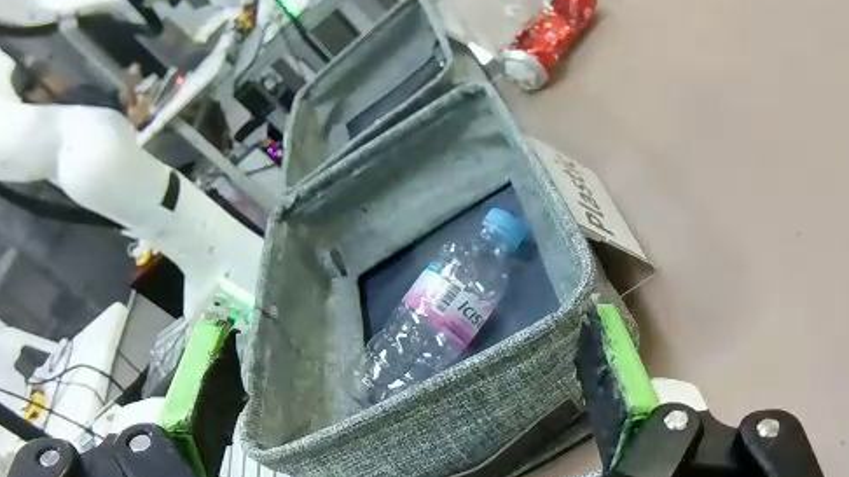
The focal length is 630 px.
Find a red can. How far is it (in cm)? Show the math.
Pixel: (554, 30)
Edge pixels: (531, 19), (572, 49)
Apparent span = sqrt((572 - 531)^2 + (49 - 19)^2) = 51 px
Physical span: about 5.0 cm
Distance from the camera = focal length * physical span / apparent span = 630 * 5.0 / 51 = 61.8 cm
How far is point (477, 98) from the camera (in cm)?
51.2
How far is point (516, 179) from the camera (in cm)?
51.3
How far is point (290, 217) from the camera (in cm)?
55.4
